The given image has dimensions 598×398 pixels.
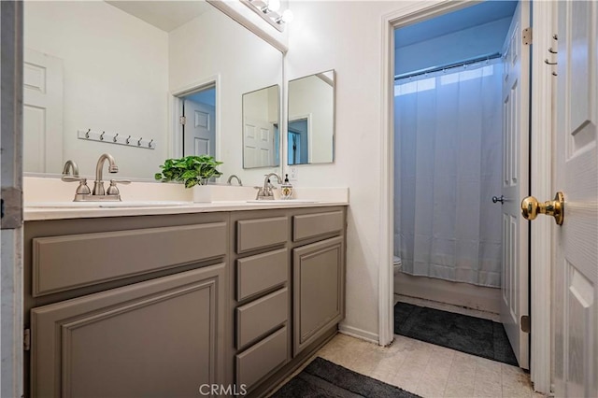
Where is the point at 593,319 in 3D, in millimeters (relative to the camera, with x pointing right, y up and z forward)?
(408, -167, 404)

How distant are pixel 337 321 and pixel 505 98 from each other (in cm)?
187

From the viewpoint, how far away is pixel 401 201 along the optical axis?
2742 mm

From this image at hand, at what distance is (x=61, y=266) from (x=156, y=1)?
145 centimetres

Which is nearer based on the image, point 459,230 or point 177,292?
point 177,292

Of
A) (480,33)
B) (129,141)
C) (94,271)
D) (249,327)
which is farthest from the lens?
(480,33)

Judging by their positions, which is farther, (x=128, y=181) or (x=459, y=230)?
(x=459, y=230)

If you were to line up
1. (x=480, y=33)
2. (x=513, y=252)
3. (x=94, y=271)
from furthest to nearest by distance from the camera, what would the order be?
(x=480, y=33) → (x=513, y=252) → (x=94, y=271)

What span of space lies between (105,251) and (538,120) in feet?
5.89

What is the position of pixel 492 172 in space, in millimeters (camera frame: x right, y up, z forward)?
(1549, 213, 2330)

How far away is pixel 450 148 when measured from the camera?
249 centimetres

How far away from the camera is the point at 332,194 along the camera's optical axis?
1.97m

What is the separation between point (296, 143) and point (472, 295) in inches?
74.9

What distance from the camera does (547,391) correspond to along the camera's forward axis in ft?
4.41

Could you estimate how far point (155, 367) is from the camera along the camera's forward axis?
2.83ft

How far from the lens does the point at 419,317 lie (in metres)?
2.22

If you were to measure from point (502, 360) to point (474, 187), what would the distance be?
129cm

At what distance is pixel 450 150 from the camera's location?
8.19 feet

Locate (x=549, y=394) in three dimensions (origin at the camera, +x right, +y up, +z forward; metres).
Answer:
(1.15, -0.89, 1.33)

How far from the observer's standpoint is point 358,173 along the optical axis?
6.22ft

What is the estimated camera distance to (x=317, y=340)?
1704 mm

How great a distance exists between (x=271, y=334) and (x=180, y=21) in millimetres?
1683

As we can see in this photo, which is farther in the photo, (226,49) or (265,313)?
(226,49)
